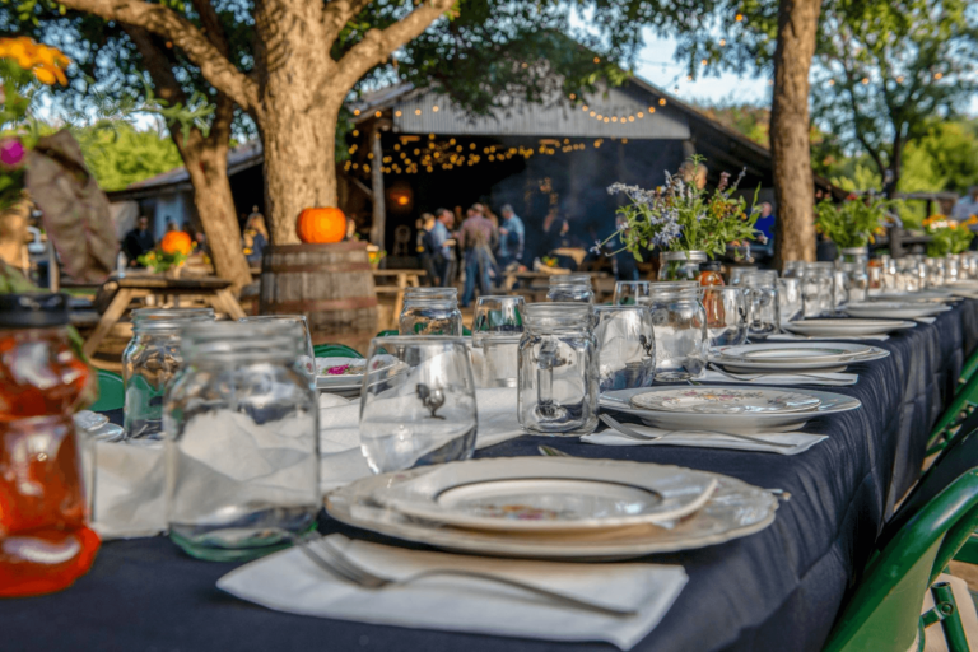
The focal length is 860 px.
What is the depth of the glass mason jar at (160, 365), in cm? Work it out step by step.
Opposite edges: (188, 308), (126, 438)
True size ≈ 18.0 cm
Size in the image = √((188 − 126)² + (438 − 308)²) = 144 px
Depth = focal length × true size ÷ size in the image = 860 × 18.0 ÷ 144 = 107.5 cm
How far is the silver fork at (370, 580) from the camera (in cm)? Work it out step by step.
Opposite edges: (290, 537), (637, 612)
True size ≈ 22.9 cm
Size in the image = √((637 − 290)² + (612 − 537)²) = 355 px
Depth = focal length × true size ÷ size in the image = 860 × 22.9 ÷ 355 = 55.5 cm
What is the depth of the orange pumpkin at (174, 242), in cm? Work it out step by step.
Opposite edges: (160, 243), (192, 243)
True size ≈ 33.7 cm
Size in the image = 192 − 160 = 32 px
Depth = focal length × true size ÷ size in the image = 860 × 33.7 ÷ 32 = 905.7 cm
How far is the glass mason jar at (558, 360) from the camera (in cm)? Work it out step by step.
Opposite edges: (559, 301), (559, 435)
True size ≈ 16.5 cm
Size in the image = 435 − 301 = 134 px
Depth = focal length × true size ÷ size in the image = 860 × 16.5 ÷ 134 = 105.9 cm
